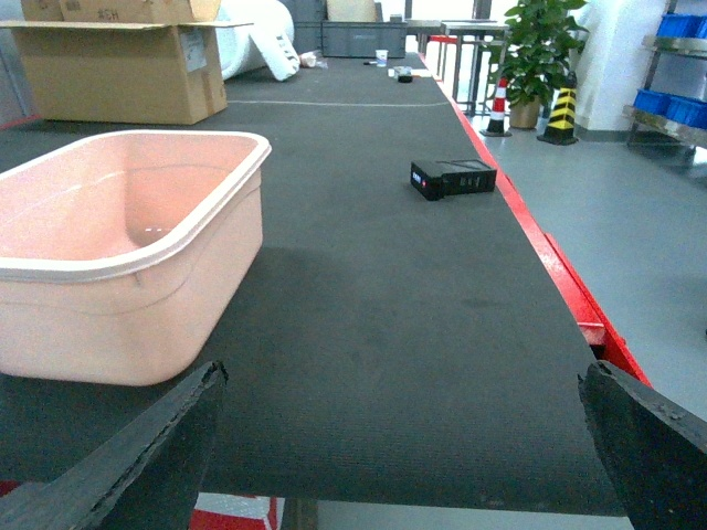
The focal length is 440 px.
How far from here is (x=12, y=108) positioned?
1269mm

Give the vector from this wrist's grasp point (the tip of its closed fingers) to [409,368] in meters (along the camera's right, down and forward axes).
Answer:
(0.036, 0.065, 0.310)

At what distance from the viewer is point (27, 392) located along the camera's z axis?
15.17 inches

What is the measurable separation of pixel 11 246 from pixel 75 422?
19.2 centimetres

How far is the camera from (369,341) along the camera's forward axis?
44.3 centimetres

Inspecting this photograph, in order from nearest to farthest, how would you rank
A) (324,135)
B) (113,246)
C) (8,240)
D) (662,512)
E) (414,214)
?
1. (662,512)
2. (8,240)
3. (113,246)
4. (414,214)
5. (324,135)

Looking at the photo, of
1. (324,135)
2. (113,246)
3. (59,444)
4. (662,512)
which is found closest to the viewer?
(662,512)

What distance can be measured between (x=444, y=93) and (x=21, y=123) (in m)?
1.38

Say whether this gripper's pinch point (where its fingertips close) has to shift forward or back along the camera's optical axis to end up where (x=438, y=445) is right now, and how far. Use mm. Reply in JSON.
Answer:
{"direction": "forward", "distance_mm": 252}

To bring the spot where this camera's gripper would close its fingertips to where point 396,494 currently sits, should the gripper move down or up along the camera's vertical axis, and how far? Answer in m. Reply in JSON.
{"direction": "down", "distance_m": 0.150}

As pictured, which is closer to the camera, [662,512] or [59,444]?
[662,512]

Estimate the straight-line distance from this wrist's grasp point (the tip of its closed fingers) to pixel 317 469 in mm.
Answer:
282

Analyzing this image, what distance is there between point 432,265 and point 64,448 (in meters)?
0.42

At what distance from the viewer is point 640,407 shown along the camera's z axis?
8.0cm

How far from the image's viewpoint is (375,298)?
50.7 centimetres

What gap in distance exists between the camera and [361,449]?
0.35 m

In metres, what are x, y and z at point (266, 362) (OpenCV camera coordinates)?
(-0.089, 0.083, 0.416)

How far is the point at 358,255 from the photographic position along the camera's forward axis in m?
0.59

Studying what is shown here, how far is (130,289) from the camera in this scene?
0.999ft

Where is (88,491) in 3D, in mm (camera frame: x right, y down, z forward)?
(-40, 32, 65)

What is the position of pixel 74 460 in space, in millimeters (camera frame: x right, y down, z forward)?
(-228, 148, 348)

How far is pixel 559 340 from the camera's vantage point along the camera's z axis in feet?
1.46

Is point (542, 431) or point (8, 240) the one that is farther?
point (8, 240)

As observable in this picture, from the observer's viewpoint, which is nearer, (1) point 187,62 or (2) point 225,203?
(2) point 225,203

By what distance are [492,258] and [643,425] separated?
1.732 feet

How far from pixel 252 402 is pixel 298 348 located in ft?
0.24

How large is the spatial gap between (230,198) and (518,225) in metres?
0.46
